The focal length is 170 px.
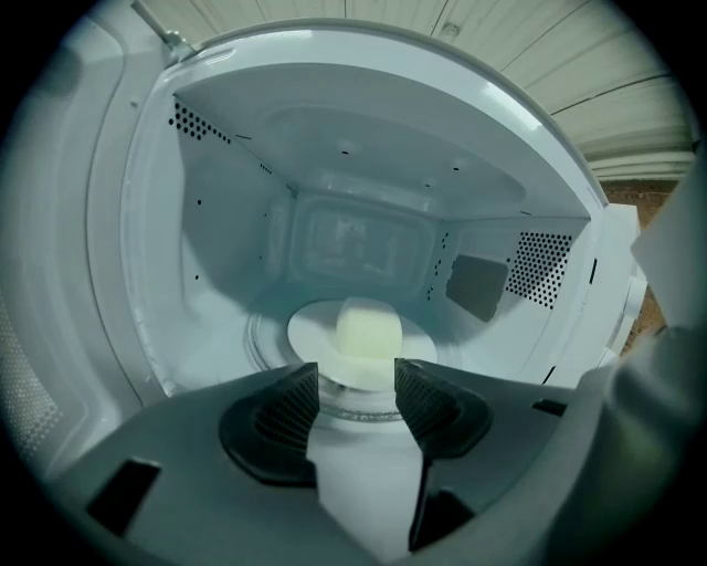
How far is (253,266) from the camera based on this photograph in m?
0.22

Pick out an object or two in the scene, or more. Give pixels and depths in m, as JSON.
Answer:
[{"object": "dish", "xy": [312, 336], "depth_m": 0.143}]

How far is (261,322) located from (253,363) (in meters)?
0.06

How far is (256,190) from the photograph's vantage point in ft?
0.55

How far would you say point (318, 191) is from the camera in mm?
267

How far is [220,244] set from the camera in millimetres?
137

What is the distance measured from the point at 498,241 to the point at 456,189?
0.260 ft

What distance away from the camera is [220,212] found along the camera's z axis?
12.2cm

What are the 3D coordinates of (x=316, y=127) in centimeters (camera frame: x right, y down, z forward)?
(-2.6, -10.4, 8.8)

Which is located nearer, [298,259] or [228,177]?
[228,177]

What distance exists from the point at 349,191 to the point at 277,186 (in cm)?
11.3

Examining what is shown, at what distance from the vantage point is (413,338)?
169 mm

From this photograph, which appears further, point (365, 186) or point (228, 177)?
point (365, 186)

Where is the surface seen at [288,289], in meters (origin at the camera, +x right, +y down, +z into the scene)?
(-0.117, 0.014, 0.283)

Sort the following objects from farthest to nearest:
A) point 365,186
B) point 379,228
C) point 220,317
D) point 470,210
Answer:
point 379,228, point 365,186, point 470,210, point 220,317

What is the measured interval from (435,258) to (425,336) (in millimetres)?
184

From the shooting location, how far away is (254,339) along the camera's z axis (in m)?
0.13

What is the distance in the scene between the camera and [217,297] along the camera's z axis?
0.458 feet
